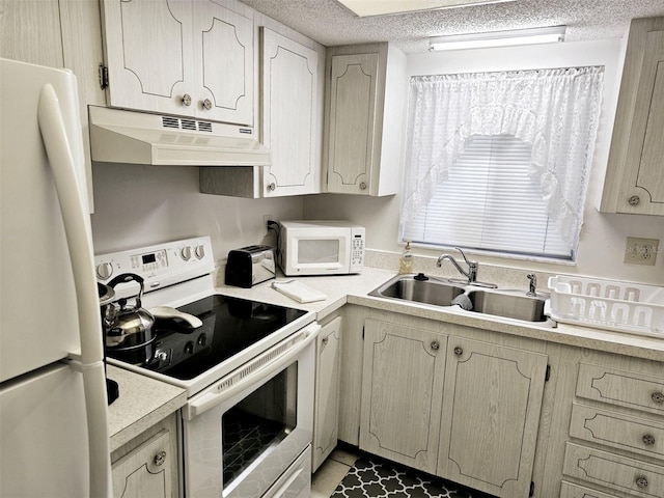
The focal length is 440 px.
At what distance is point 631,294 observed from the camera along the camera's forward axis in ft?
6.94

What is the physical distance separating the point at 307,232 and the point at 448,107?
3.36 feet

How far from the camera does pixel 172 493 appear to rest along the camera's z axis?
4.14ft

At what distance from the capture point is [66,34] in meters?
1.15

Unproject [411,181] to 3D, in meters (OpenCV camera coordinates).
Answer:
(0.46, -0.40, 2.60)

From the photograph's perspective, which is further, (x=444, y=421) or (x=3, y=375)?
(x=444, y=421)

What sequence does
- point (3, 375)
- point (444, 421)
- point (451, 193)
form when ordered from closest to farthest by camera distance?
point (3, 375)
point (444, 421)
point (451, 193)

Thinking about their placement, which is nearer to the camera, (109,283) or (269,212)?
(109,283)

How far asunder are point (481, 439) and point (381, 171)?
1372mm

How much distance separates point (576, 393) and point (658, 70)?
4.31 ft

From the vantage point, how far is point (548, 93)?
2201 millimetres

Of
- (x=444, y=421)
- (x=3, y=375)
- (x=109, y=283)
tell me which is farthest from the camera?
(x=444, y=421)

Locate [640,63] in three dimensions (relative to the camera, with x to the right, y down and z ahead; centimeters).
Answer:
(123, -74, 177)

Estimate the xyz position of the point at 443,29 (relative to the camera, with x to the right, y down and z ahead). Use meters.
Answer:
(0.50, -0.99, 2.01)

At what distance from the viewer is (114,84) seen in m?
1.29

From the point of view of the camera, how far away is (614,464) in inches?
68.5

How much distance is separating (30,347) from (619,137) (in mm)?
2116

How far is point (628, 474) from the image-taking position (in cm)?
173

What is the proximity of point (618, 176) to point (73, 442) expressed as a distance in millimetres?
2077

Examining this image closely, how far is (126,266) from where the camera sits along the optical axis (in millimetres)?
1682

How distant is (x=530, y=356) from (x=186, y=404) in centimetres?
134

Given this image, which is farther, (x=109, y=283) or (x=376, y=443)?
(x=376, y=443)

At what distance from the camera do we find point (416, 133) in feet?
8.26
